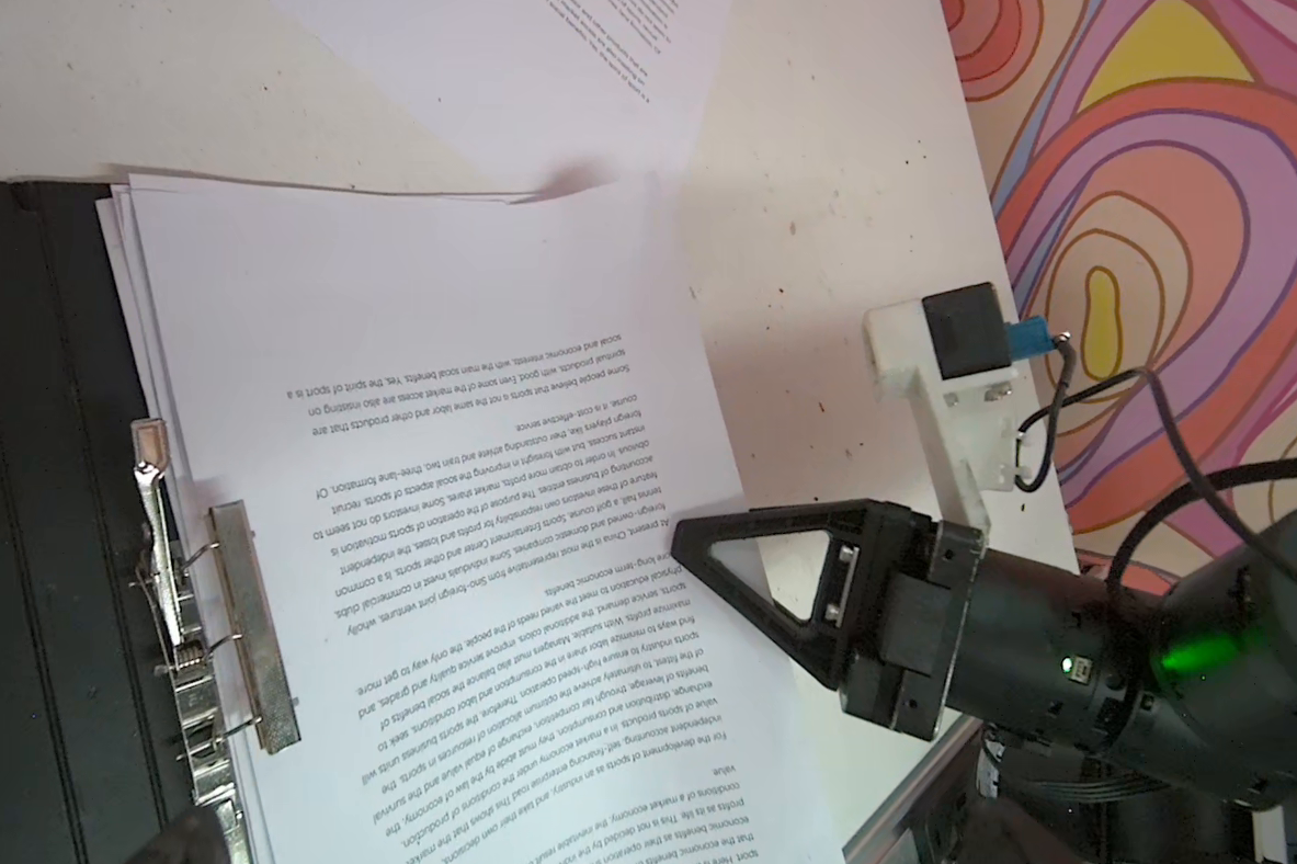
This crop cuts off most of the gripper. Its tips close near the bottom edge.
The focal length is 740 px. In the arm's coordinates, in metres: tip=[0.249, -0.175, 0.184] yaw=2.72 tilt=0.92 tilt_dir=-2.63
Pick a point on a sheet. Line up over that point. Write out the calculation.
Sheet: at (543, 809)
Spot straight below the gripper: (247, 729)
Offset right in the picture: about 0.116 m
Offset up in the picture: about -0.039 m
Picture right, in the arm's axes = (cos(yaw), sin(yaw)) = (cos(2.72), sin(2.72)) = (-0.912, 0.409)
Picture up, in the arm's axes = (-sin(yaw), cos(yaw)) = (-0.409, -0.912)
Move = offset right * picture right + offset up * picture up = 0.116 * (-0.912, 0.409) + (-0.039) * (-0.409, -0.912) = (-0.090, 0.083) m
Goal = tip + move = (0.249, -0.175) + (-0.090, 0.083) = (0.159, -0.092) m
Distance to move = sqrt((-0.090)^2 + 0.083^2) = 0.122 m
Lined up before moving (within 0.02 m)? 0.122 >= 0.02, so no
